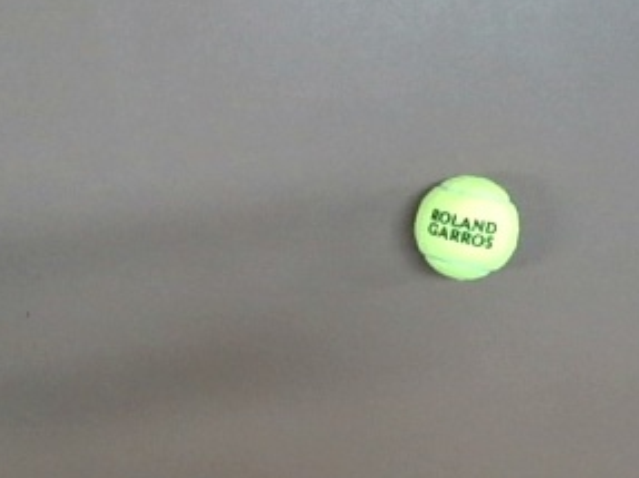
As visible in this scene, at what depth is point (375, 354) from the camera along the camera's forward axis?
62.7 centimetres

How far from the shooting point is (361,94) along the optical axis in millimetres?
590

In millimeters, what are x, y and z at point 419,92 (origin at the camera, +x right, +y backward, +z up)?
(68, -588, 99)

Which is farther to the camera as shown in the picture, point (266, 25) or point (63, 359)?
point (63, 359)

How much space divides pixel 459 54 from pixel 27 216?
1.052 feet

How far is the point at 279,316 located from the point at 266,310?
11 millimetres

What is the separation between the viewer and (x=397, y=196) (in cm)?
60.3

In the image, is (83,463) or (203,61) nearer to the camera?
(203,61)

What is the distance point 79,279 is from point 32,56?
0.157 metres

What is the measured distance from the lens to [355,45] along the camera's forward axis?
1.914 ft

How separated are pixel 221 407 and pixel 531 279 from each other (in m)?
0.245

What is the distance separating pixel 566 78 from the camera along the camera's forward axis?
22.95 inches

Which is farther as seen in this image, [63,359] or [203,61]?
[63,359]

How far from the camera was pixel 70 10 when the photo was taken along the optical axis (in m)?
0.584

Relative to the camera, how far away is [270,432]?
642 mm

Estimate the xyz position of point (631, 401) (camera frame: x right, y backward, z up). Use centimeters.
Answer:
(23.1, -62.8, -12.0)

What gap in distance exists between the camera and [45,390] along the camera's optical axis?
640mm

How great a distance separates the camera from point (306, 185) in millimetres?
603

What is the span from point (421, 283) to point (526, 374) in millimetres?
104

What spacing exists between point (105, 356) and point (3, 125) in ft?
0.587

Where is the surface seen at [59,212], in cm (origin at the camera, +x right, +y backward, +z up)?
(-18.4, -61.3, 1.8)
